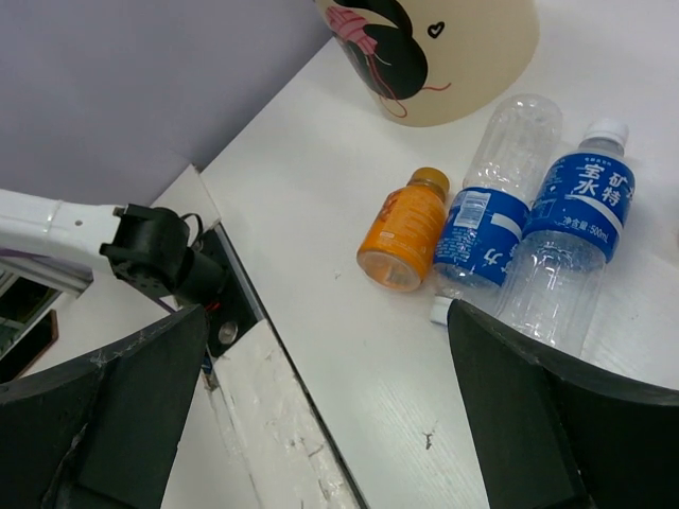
the surface at (129,493) depth = 9.5 cm
the surface at (25,271) distance to camera = 69.5 cm
depth at the surface at (482,31) = 38.5 cm
closest between the surface at (437,345) and the surface at (606,455) = the surface at (606,455)
